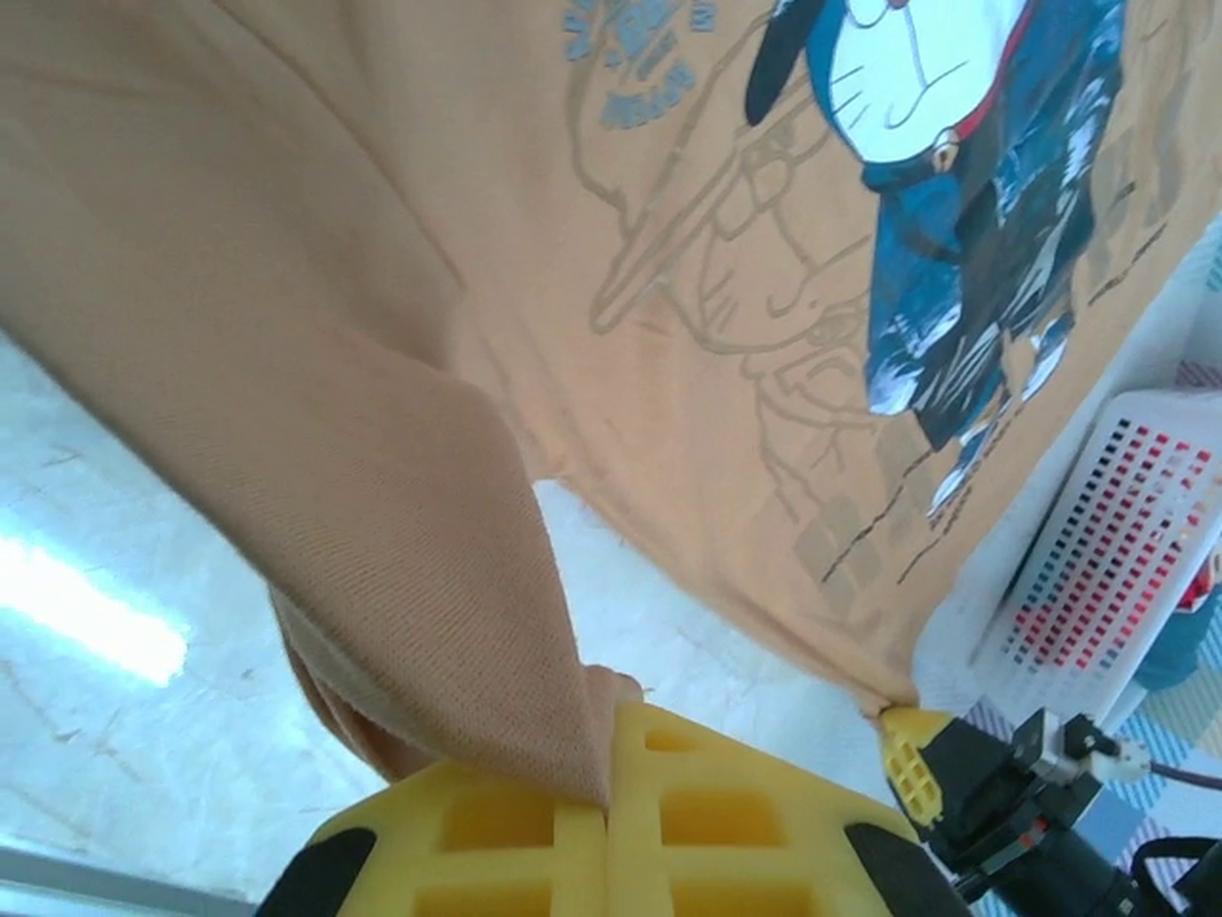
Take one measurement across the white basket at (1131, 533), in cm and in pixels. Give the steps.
Actual span ~ 10.6 cm
Opposite edges: (1047, 521), (1182, 593)
Span in the image = sqrt((1182 - 1047)**2 + (593 - 521)**2) = 153 px
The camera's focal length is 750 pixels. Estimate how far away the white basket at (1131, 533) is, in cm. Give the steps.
Distance from the camera = focal length * actual span / span in the image = 750 * 10.6 / 153 = 52.0 cm
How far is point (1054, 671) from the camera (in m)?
0.595
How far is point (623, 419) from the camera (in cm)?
22.9
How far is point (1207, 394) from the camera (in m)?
0.520
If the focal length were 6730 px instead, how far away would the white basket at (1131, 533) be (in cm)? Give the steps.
Distance from the camera = focal length * actual span / span in the image = 6730 * 10.6 / 153 = 466.3 cm
